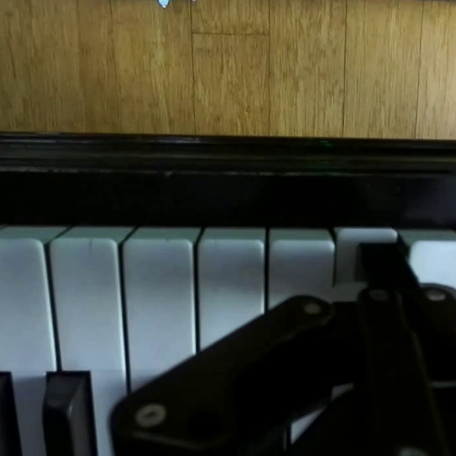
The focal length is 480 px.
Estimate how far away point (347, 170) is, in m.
0.17
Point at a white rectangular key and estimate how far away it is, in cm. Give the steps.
Pixel: (159, 254)
Endpoints: (126, 309), (195, 309)
Apparent span = 195 - 126 = 69 px
Real span: about 2.3 cm
Depth = focal length * real span / apparent span = 480 * 2.3 / 69 = 16.0 cm
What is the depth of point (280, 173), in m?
0.17
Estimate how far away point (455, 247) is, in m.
0.16
